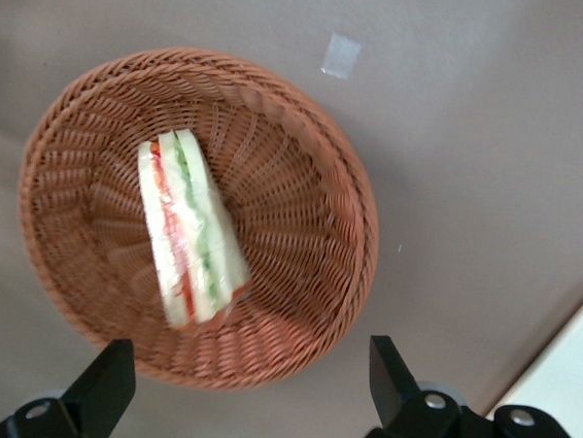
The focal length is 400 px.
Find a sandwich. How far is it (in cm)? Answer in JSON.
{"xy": [189, 237], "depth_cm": 28.1}
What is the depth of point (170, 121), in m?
0.340
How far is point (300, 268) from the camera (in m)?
0.373
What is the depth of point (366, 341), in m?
0.404
